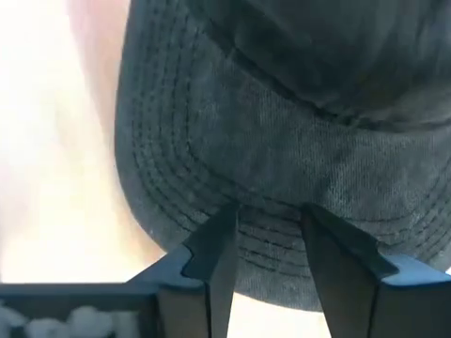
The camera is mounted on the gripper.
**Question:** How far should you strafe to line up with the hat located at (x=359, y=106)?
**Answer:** Roughly 2.6 centimetres to the right for the hat located at (x=359, y=106).

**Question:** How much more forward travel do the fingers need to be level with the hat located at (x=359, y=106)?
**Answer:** 0.8 centimetres along the approach axis.

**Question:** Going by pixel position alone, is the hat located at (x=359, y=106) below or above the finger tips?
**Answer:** The hat located at (x=359, y=106) appears above the finger tips in the 2D image.

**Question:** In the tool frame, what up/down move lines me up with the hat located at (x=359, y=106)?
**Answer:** The TCP, moving up or down in the gripper's frame to center on the hat located at (x=359, y=106), needs to go 4.0 centimetres up.

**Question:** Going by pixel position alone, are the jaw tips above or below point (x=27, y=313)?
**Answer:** The jaw tips appear above point (x=27, y=313) in the photo.

